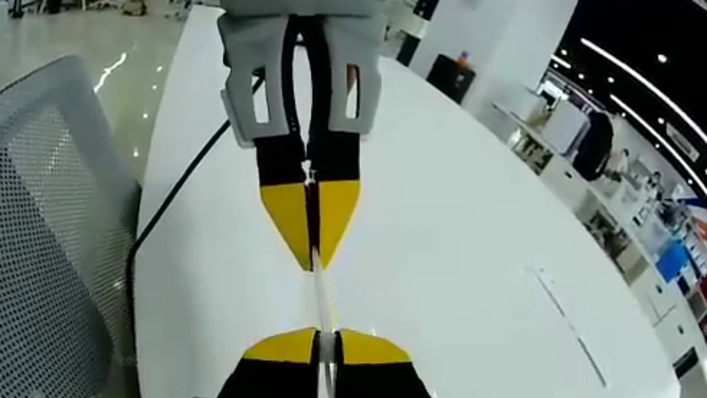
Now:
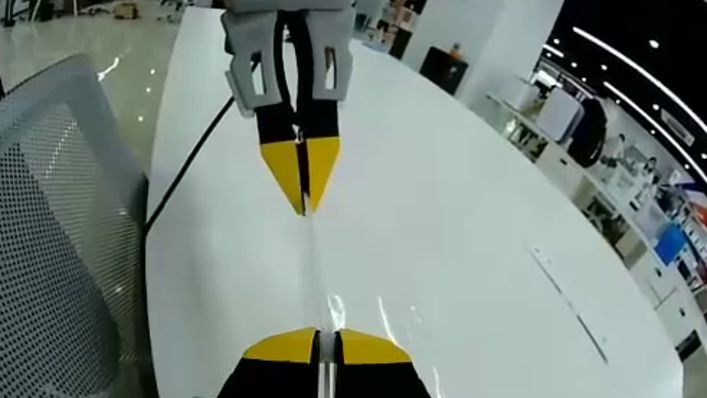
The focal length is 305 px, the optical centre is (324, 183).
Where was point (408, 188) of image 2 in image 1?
[411, 201]
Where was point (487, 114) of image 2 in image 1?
[493, 124]
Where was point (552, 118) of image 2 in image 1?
[558, 131]
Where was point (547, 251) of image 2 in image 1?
[550, 269]
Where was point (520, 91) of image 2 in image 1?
[527, 102]
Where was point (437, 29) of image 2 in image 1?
[445, 36]
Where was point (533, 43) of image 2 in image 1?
[541, 54]
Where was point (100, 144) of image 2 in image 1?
[94, 150]
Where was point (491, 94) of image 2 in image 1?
[498, 104]
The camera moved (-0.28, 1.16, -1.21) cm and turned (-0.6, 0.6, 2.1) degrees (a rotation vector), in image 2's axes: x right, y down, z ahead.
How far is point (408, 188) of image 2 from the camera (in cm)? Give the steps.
In image 1: (411, 201)
Lens distortion: small
Corrected for the turn = (411, 201) rotated by (0.6, -0.6, -2.1) degrees = (408, 195)
Parallax in y = 195 − 188 = 7 px, too small to triangulate
Estimated depth ≈ 48.4 cm
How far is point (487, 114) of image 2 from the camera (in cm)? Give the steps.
In image 1: (493, 124)
Lens distortion: too large to triangulate
Estimated depth ≈ 257.6 cm
